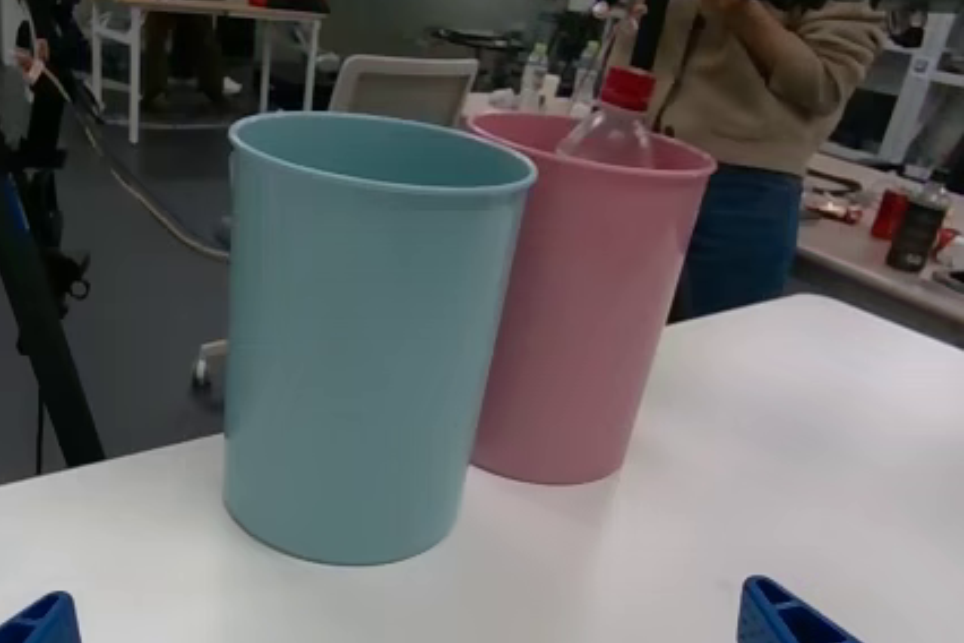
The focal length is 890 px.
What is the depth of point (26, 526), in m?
0.45
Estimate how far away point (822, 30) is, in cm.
141.1
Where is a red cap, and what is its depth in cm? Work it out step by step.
Location: (623, 91)
Edges: (605, 83), (651, 94)
Apparent span = √((651 - 605)² + (94 - 83)²) = 47 px
Physical span ≈ 2.8 cm
Distance from the camera = focal length · physical span / apparent span = 890 · 2.8 / 47 = 53.0 cm
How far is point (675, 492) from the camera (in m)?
0.58
